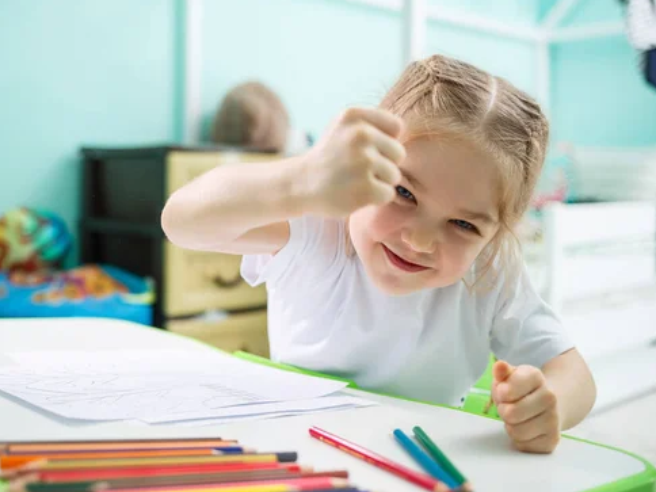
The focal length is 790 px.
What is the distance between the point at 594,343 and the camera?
6.98 feet

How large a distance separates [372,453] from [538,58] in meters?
3.49

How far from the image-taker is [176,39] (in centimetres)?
245

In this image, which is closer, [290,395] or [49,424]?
[49,424]

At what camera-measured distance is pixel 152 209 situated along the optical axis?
2.05 metres

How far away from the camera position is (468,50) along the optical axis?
3.34m

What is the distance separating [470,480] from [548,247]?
166cm

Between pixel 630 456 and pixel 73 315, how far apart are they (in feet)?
5.01

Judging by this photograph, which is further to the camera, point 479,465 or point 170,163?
point 170,163

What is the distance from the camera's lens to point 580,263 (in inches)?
83.0

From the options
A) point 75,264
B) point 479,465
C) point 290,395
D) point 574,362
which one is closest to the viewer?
point 479,465

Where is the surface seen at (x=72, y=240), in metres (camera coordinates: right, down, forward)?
(-0.72, -0.02, 2.20)

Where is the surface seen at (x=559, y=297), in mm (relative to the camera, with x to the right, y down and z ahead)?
(593, 132, 2025)

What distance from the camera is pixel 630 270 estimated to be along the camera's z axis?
2332mm

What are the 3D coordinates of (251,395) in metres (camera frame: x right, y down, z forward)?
(-0.06, 0.11, 0.59)

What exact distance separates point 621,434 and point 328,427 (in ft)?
5.42

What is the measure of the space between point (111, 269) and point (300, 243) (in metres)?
1.48

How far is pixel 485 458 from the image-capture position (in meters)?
0.47

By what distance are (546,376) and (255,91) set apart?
1927 millimetres

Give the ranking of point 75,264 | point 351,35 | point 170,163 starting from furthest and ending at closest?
point 351,35
point 75,264
point 170,163

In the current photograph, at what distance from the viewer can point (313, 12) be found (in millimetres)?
2775

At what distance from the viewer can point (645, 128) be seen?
338cm

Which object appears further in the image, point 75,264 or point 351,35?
point 351,35
